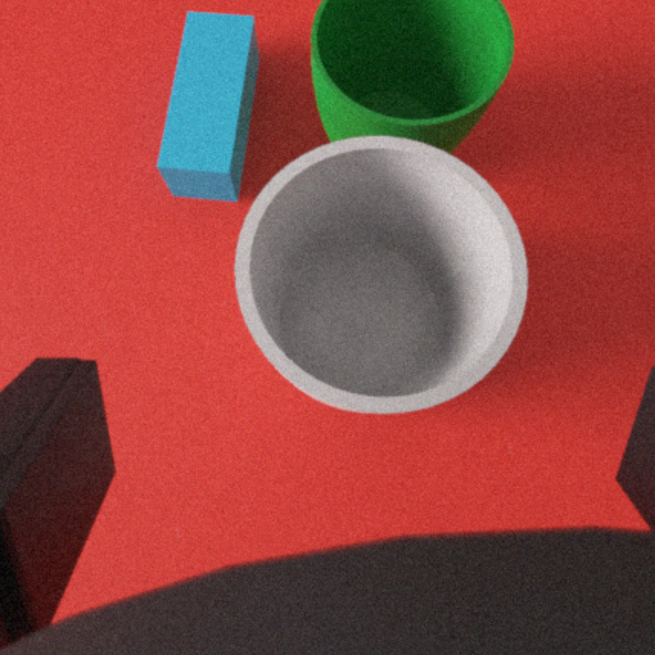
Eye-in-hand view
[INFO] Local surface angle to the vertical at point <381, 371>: 90°
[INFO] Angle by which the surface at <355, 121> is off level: 89°
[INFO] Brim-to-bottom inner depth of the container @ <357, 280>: 2.2 inches
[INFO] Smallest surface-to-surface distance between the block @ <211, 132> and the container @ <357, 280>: 1.2 inches
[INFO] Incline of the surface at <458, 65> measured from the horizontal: 80°
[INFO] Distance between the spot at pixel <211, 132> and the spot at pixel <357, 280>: 2.7 inches
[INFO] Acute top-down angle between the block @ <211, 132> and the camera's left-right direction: 84°
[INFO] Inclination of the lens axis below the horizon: 78°
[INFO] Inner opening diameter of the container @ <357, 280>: 2.3 inches
